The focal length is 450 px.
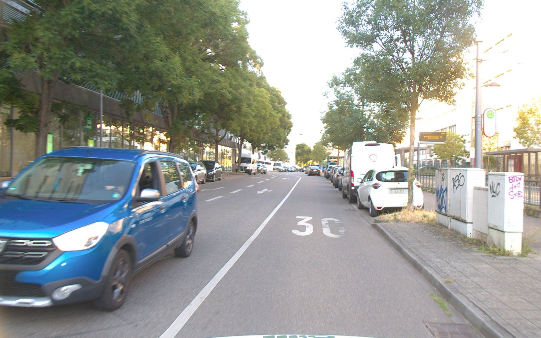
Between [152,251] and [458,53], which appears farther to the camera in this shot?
[458,53]

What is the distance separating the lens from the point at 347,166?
68.1 ft

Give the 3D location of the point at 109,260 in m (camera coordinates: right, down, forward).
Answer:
(-1.61, 0.87, 4.41)

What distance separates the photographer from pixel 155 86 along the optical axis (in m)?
13.7

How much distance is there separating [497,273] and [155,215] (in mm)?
4960

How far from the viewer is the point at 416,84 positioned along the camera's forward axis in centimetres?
1196

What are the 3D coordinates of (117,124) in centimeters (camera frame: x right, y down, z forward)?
(-1029, -262, 2975)

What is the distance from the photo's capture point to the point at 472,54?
12.5 meters

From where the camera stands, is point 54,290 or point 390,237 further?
point 390,237

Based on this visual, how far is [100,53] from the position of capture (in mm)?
11966

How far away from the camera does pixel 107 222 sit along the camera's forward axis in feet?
14.9

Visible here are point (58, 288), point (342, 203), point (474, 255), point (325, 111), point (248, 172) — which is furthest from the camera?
point (248, 172)

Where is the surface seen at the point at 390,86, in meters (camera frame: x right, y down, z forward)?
(3.33, -2.18, 13.06)

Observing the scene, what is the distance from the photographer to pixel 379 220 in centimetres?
1328

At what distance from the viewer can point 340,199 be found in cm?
2345

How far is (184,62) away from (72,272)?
12234 millimetres

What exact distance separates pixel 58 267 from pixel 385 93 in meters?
10.5

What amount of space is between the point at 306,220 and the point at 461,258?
21.4 feet

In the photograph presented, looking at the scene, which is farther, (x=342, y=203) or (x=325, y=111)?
(x=325, y=111)

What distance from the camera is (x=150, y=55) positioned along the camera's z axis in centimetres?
1204

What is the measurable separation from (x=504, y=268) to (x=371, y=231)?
5.06 metres

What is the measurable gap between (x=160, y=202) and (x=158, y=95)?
10825mm

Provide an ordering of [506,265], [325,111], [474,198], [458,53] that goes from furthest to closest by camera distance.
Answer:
1. [325,111]
2. [458,53]
3. [474,198]
4. [506,265]
